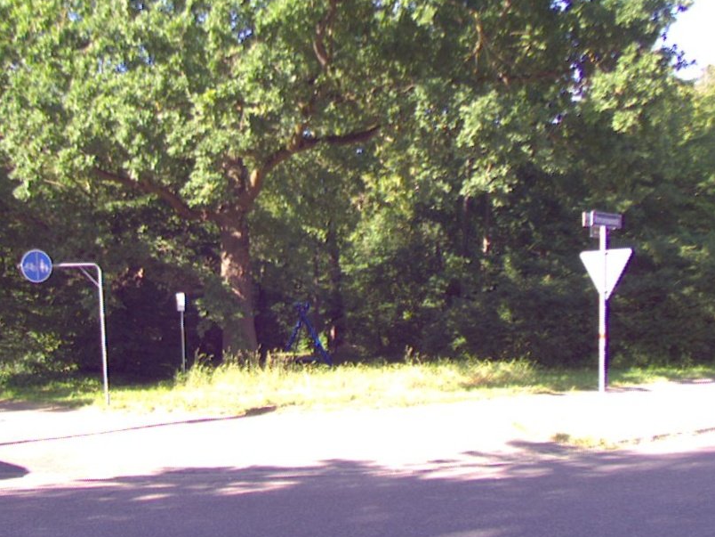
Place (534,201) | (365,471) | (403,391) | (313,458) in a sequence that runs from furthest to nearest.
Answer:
(534,201), (403,391), (313,458), (365,471)

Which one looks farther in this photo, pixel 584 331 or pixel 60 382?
pixel 584 331

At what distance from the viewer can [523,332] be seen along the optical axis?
2996 cm

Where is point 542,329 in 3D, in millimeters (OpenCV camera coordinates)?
(5671, 1910, 29207)

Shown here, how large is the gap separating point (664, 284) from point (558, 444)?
17.4m

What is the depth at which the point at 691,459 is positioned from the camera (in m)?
11.6

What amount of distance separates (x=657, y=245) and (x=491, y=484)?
2207 centimetres

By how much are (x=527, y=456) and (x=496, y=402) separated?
6375 mm

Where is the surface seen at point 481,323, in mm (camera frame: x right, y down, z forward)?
(3949, 1808, 30132)

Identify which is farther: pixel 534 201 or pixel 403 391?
pixel 534 201

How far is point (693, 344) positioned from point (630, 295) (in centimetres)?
230

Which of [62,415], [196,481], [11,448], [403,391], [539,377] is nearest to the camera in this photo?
[196,481]

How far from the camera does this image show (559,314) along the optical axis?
29.2 m

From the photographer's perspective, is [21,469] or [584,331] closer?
[21,469]

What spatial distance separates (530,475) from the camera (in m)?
10.2

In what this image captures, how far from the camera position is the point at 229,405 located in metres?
16.5

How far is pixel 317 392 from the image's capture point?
63.8 feet

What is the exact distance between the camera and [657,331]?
28965 mm

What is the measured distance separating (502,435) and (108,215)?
14.7 m

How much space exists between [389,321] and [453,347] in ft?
46.1

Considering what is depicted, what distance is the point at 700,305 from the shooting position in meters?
29.2

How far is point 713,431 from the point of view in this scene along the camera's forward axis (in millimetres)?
14926

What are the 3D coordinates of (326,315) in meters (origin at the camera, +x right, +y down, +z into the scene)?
(-2.13, 3.00, 58.74)
